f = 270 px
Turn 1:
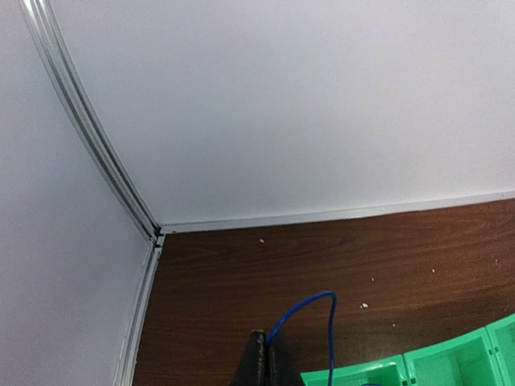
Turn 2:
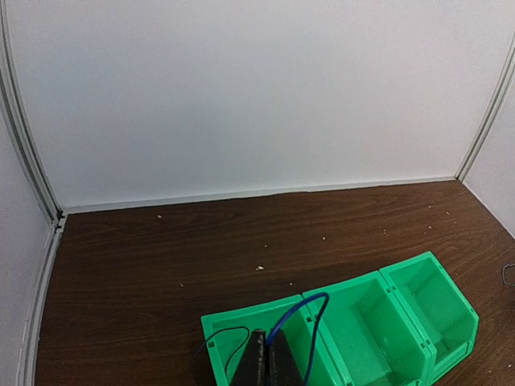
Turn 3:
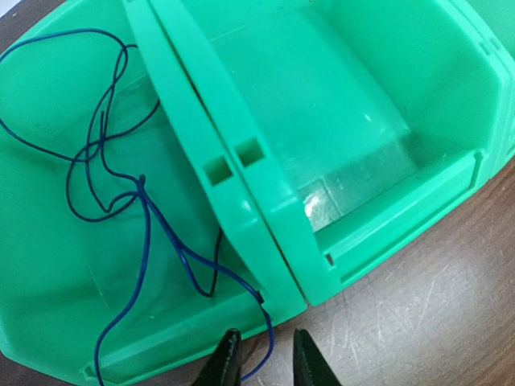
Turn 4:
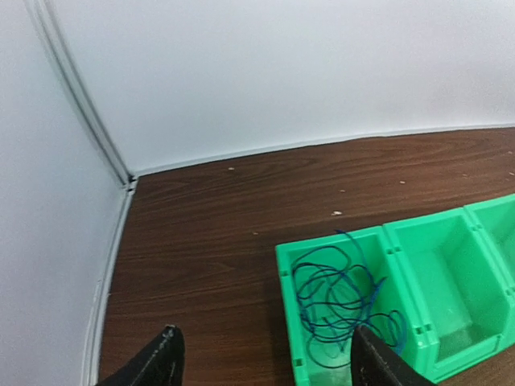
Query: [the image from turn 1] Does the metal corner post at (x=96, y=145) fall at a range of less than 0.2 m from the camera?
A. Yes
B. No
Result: B. No
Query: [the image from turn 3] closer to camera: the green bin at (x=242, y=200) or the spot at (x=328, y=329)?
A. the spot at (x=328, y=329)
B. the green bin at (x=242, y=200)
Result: B. the green bin at (x=242, y=200)
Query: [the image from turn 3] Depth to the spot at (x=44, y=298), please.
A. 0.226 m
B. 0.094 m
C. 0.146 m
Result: B. 0.094 m
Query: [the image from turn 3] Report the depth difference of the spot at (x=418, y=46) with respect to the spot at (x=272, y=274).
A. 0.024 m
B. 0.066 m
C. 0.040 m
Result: A. 0.024 m
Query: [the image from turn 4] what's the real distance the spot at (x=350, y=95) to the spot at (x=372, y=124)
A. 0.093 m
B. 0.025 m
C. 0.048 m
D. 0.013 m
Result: A. 0.093 m
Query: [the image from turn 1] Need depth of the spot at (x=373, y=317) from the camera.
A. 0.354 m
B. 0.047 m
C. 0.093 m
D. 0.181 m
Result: A. 0.354 m
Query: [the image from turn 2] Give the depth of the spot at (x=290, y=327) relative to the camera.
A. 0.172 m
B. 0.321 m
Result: B. 0.321 m
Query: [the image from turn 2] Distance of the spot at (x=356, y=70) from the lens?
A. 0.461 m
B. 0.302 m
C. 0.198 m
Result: A. 0.461 m
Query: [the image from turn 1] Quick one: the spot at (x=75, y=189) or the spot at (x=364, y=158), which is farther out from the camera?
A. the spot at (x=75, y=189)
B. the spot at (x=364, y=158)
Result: B. the spot at (x=364, y=158)
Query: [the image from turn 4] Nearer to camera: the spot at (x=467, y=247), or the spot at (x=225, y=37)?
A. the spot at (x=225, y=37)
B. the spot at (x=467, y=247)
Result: B. the spot at (x=467, y=247)
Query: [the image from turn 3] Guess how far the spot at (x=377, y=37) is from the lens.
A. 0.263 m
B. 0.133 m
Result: B. 0.133 m
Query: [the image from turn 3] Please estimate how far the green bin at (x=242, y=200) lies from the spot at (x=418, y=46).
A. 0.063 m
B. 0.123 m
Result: B. 0.123 m
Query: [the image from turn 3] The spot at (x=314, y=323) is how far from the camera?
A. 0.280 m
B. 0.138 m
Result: B. 0.138 m
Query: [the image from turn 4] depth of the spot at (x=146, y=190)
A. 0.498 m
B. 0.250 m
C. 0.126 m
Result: A. 0.498 m
